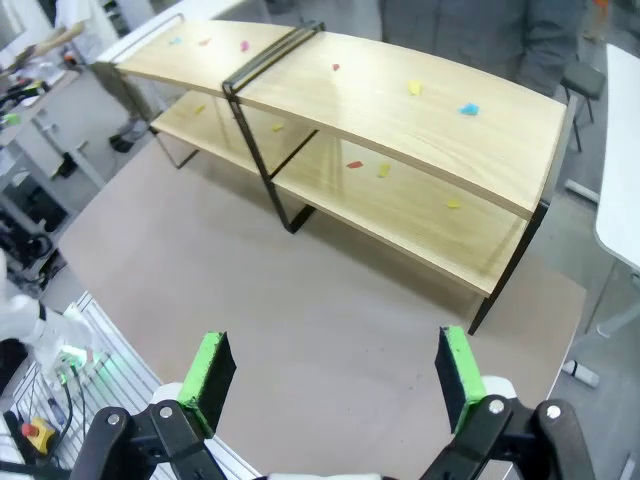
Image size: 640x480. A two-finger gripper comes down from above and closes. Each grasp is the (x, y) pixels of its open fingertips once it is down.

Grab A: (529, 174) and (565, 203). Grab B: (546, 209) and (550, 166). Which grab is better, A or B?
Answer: A

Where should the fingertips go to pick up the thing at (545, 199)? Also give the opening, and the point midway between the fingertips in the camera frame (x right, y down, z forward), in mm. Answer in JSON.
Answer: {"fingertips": [[536, 175], [563, 189]], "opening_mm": 32, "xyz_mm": [224, -63, 301]}

